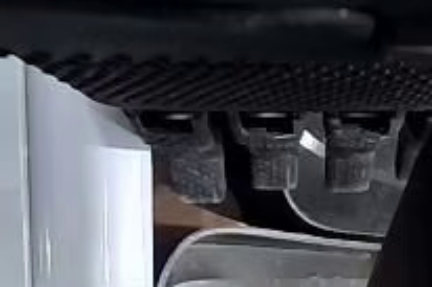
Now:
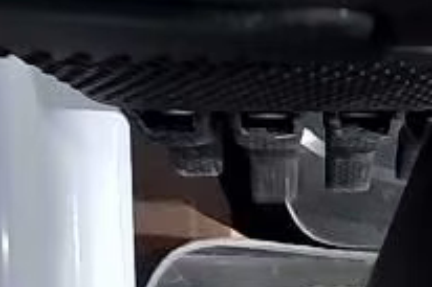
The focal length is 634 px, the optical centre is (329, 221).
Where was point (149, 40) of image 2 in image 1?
on the gripper
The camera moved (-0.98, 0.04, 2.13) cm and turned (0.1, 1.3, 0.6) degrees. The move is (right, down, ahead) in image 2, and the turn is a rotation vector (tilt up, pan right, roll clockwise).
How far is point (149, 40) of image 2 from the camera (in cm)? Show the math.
Same point in image 1: it moves with the camera, so can't triangulate
Estimated depth ~ 7.1 cm
